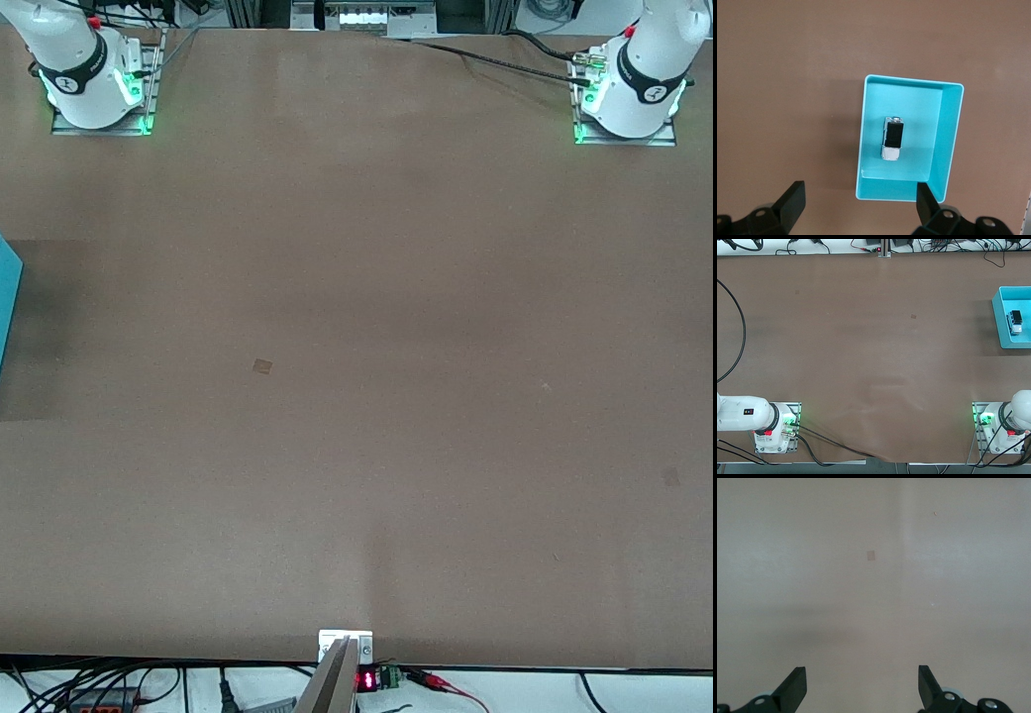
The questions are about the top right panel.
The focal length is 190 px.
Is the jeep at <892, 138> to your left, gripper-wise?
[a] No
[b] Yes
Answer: a
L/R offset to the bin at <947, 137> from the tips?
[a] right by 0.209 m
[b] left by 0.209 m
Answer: a
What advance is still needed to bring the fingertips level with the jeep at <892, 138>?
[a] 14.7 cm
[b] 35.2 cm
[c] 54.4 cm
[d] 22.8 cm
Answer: b
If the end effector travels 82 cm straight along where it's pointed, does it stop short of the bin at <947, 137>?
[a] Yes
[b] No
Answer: b
